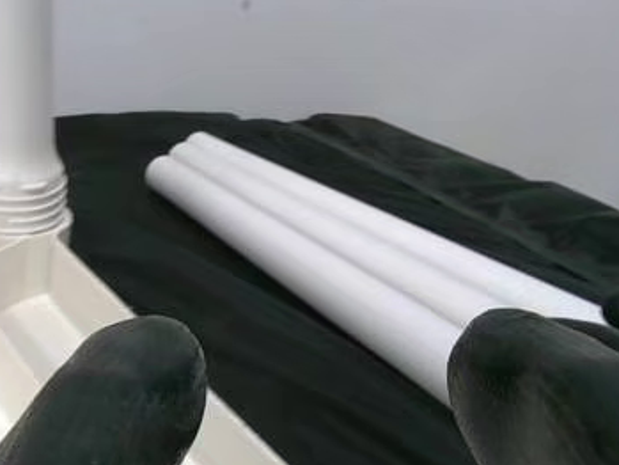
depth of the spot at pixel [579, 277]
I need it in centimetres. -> 51.5
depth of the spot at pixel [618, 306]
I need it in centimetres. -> 27.6
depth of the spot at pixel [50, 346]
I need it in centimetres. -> 29.4
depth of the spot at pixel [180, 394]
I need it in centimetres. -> 8.3
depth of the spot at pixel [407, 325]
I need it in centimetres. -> 33.9
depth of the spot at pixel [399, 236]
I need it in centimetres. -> 42.1
